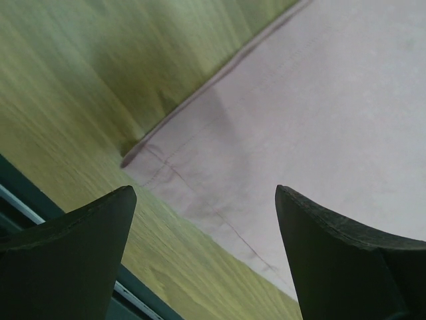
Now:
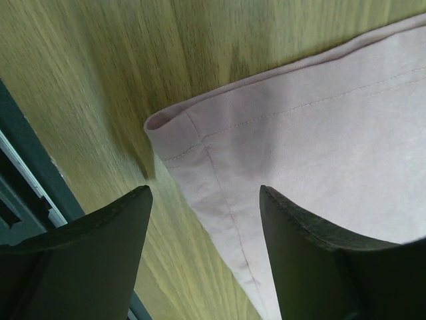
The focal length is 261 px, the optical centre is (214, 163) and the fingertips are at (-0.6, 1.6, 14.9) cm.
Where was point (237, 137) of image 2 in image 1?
[191, 150]
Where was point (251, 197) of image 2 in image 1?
[227, 193]
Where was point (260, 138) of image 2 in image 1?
[210, 144]
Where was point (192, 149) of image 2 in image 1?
[160, 171]
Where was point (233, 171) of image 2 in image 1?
[202, 177]
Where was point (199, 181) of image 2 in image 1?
[178, 194]
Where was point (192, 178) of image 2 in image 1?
[171, 193]
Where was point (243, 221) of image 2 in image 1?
[231, 215]
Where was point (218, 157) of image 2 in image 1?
[184, 170]
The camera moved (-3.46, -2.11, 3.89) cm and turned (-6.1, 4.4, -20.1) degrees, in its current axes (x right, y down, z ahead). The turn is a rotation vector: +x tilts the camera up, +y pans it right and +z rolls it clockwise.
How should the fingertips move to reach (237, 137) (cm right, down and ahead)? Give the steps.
In image 1: (191, 150)
Lens distortion: small
With the camera's turn undone = (191, 150) rotated by (6.1, -4.4, 20.1) degrees = (182, 111)
Disparity in x = 182 - 237 = -55 px
Pixels from centre = 182 - 214 = -32 px
Depth = (focal length * move right - pixels from centre * move ahead) / disparity = (261 * (-3.46) - (-32) * 3.89) / (-55) = (-903.06 - (-124.48)) / (-55) = -778.58 / (-55) = 14.2 cm
Right of the camera = (x - centre x) * depth / focal length = (237 - 214) * 14.2 / 261 = 1.3 cm
Down from the camera = (y - centre y) * depth / focal length = (137 - 163) * 14.2 / 261 = -1.4 cm
Offset = (right, down, depth) - fingertips = (1.3, -1.4, 14.2) - (-0.6, 1.6, 14.9) = (1.9, -3.0, -0.7) cm
Would closing now pinch that exact spot? no
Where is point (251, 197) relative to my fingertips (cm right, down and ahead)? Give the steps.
In image 1: (227, 193)
Lens distortion: small
With the camera's turn undone = (227, 193) rotated by (6.1, -4.4, 20.1) degrees = (201, 165)
Disparity in x = 201 - 251 = -50 px
Pixels from centre = 201 - 214 = -13 px
Depth = (focal length * move right - pixels from centre * move ahead) / disparity = (261 * (-3.46) - (-13) * 3.89) / (-50) = (-903.06 - (-50.57)) / (-50) = -852.49 / (-50) = 17.0 cm
Right of the camera = (x - centre x) * depth / focal length = (251 - 214) * 17.0 / 261 = 2.4 cm
Down from the camera = (y - centre y) * depth / focal length = (197 - 163) * 17.0 / 261 = 2.2 cm
Offset = (right, down, depth) - fingertips = (2.4, 2.2, 17.0) - (-0.6, 1.6, 14.9) = (3.0, 0.6, 2.1) cm
Would closing now pinch that exact spot? no
